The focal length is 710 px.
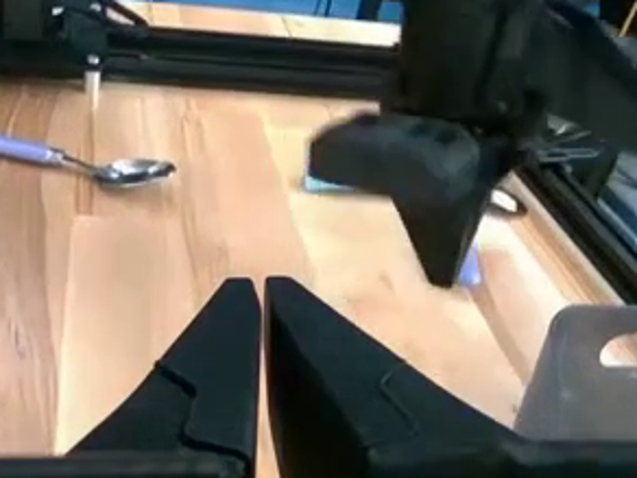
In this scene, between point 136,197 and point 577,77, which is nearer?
point 577,77

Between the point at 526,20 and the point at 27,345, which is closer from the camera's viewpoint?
the point at 526,20

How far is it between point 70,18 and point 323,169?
34.8 cm

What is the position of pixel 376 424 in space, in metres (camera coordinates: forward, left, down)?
(0.066, -0.005, 0.016)

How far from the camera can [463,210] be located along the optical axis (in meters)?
0.318

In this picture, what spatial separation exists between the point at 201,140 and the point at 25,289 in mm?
190

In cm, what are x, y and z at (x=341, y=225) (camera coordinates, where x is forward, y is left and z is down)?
(44.6, -1.2, -0.9)

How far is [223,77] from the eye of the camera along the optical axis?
557 mm

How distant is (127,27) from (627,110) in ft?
1.329

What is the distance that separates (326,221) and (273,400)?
356 mm

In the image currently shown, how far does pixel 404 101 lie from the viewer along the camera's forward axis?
31.1cm

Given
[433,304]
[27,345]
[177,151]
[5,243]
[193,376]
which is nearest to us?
[193,376]

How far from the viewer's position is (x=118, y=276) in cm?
36.4

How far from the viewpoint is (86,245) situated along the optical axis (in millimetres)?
376

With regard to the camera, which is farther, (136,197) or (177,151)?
(177,151)

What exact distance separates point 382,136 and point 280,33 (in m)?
0.413

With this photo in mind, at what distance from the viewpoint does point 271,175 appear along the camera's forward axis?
474mm

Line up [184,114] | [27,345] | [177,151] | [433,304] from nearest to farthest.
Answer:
[27,345] < [433,304] < [177,151] < [184,114]

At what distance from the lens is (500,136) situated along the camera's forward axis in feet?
1.011

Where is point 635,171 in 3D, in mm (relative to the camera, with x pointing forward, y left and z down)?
(2633, -1067, -240)

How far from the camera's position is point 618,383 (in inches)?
12.15

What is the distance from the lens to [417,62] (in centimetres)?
29.6

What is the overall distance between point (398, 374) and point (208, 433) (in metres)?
0.023
